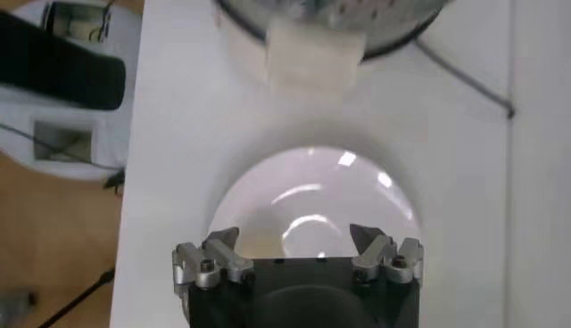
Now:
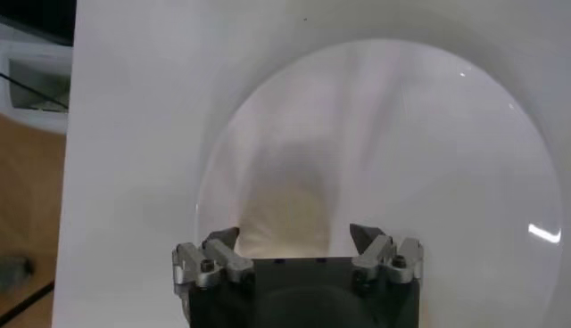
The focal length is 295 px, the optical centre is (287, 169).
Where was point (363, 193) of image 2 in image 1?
[307, 236]
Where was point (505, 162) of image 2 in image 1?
[392, 214]
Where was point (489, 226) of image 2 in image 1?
hidden
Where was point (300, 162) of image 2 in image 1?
[267, 218]
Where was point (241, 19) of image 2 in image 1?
[230, 131]
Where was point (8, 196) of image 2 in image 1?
[16, 234]
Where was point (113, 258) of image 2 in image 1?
[150, 282]
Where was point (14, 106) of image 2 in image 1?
[36, 159]
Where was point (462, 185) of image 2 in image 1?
hidden
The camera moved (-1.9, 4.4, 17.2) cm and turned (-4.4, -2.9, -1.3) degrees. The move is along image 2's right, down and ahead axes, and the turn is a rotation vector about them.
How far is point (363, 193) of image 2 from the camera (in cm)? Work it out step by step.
Same point in image 1: (307, 236)
Lens distortion: small
Without the rotation = (307, 236) rotated by (4.4, 2.9, 1.3) degrees = (320, 213)
Disparity in x = 320 - 363 = -43 px
Pixels from centre = 320 - 287 = 33 px
Depth = (focal length * move right - pixels from centre * move ahead) / disparity = (295 * (-1.9) - 33 * 17.2) / (-43) = (-560.5 - 567.6) / (-43) = -1128.1 / (-43) = 26.2 cm
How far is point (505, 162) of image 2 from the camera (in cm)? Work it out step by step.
Same point in image 1: (392, 214)
Lens distortion: small
Without the rotation = (392, 214) rotated by (4.4, 2.9, 1.3) degrees = (407, 194)
Disparity in x = 407 - 505 = -98 px
Pixels from centre = 407 - 287 = 120 px
Depth = (focal length * move right - pixels from centre * move ahead) / disparity = (295 * (-1.9) - 120 * 17.2) / (-98) = (-560.5 - 2064) / (-98) = -2624.5 / (-98) = 26.8 cm
